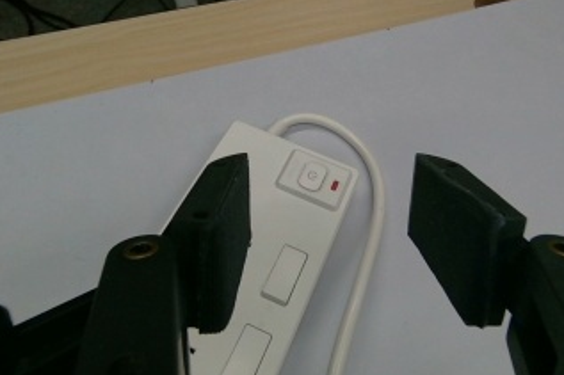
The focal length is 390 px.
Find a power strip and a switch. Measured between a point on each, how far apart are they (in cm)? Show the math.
Power strip: pixel (301, 183), depth ≈ 22.1 cm
Switch: pixel (290, 260), depth ≈ 20.2 cm
Offset across the image ≈ 4.0 cm
Depth offset = 22.1 - 20.2 = 1.9 cm
Total distance = √(offset across the image² + depth offset²) = √(4.0² + 1.9²) = 4.4 cm
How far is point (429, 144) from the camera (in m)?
0.275
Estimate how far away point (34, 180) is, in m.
0.237
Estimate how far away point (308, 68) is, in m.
0.299
